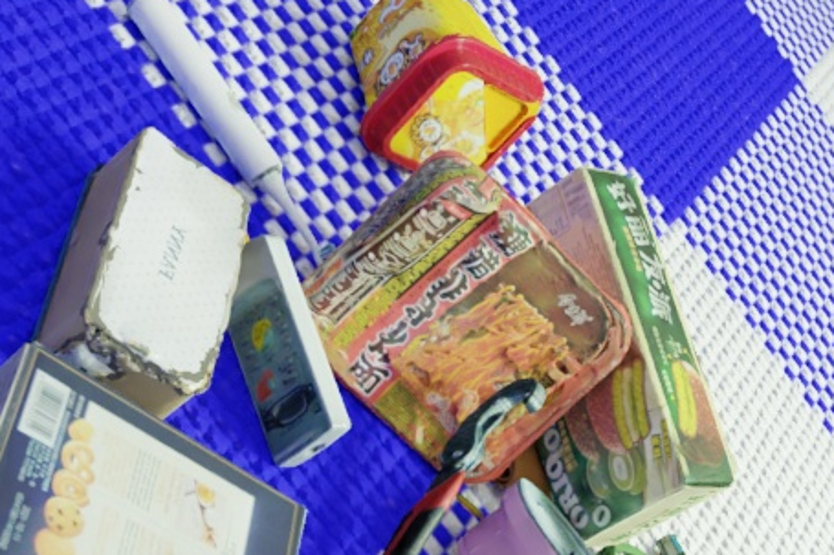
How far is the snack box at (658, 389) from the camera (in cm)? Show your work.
Opposite edges: (546, 190), (656, 523)
True size ≈ 24.1 cm
Apparent size = √((656 - 546)² + (523 - 190)²) = 351 px
Focal length ≈ 1680 px
Depth = focal length · true size / apparent size = 1680 · 24.1 / 351 = 115.4 cm
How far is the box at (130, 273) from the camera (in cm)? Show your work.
Opposite edges: (191, 157), (111, 389)
True size ≈ 14.0 cm
Apparent size = √((191 - 111)² + (389 - 157)²) = 245 px
Depth = focal length · true size / apparent size = 1680 · 14.0 / 245 = 96.0 cm
